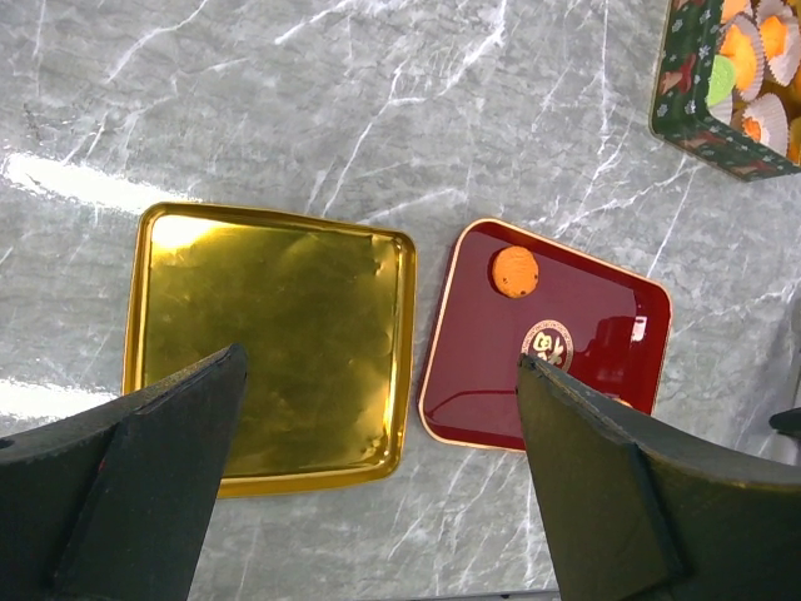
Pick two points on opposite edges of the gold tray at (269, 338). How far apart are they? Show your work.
True span ≈ 18.3 cm
Edges: (124, 341), (410, 371)
Apparent span = √((410 − 124)² + (371 − 341)²) = 288 px
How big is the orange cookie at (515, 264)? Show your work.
True span ≈ 4.0 cm
Edges: (515, 246), (515, 297)
Apparent span = 297 − 246 = 51 px
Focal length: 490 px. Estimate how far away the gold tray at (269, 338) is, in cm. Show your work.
Depth = focal length × true span / apparent span = 490 × 18.3 / 288 = 31.1 cm
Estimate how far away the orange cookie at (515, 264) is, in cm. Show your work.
Depth = focal length × true span / apparent span = 490 × 4.0 / 51 = 38.4 cm
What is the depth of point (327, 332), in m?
0.33
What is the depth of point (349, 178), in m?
0.34
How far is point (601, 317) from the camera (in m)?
0.43
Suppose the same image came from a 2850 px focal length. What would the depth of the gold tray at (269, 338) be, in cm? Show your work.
Depth = focal length × true span / apparent span = 2850 × 18.3 / 288 = 181.1 cm
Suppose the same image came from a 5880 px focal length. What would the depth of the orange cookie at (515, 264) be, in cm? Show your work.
Depth = focal length × true span / apparent span = 5880 × 4.0 / 51 = 461.2 cm
